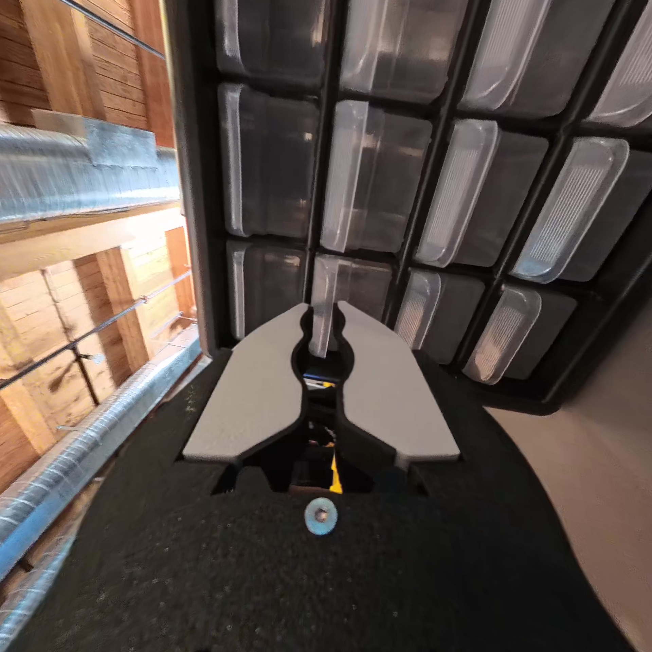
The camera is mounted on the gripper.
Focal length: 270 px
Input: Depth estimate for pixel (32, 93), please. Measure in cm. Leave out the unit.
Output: 215.8
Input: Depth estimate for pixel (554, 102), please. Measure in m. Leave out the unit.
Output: 0.101
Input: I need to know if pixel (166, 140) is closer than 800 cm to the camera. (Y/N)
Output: Y
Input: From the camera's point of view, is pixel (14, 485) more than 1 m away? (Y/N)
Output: Y
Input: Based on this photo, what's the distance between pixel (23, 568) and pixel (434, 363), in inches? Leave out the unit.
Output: 163.4
